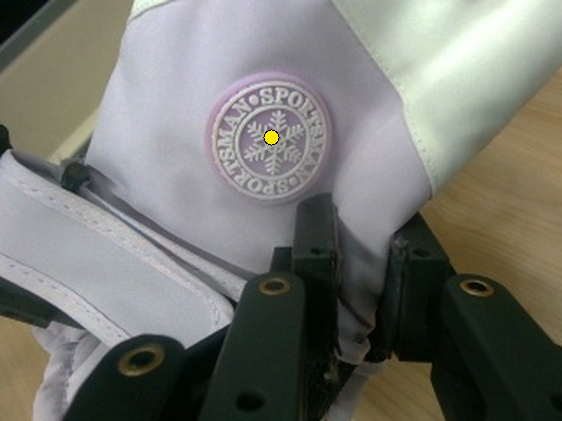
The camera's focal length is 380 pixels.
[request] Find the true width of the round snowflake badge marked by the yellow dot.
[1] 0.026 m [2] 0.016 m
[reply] 1
